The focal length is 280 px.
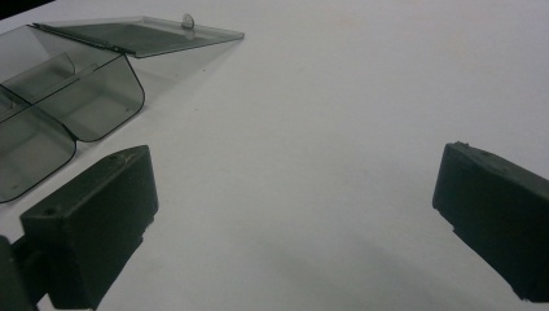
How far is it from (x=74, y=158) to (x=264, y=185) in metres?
0.139

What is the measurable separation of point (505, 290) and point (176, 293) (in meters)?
0.130

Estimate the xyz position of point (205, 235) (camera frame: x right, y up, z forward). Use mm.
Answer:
(-34, -39, 138)

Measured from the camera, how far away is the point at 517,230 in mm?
60

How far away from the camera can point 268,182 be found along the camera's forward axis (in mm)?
156

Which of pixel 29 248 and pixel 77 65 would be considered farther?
pixel 77 65

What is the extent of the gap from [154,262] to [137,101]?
136 mm

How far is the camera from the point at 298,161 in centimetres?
16.4

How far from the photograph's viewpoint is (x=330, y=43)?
259 mm

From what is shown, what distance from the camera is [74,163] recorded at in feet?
0.622

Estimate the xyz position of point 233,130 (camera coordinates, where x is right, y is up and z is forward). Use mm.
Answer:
(-27, 17, 191)

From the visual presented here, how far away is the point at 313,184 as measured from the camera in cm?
15.1

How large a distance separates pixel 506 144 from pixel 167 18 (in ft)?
1.266

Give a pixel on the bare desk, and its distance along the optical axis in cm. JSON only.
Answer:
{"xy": [337, 117], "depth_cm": 18.6}

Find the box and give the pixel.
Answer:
(57, 123)

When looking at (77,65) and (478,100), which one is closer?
(478,100)

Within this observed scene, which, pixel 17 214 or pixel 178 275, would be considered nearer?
pixel 178 275

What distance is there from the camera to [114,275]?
2.69 inches

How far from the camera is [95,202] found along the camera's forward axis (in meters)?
0.063
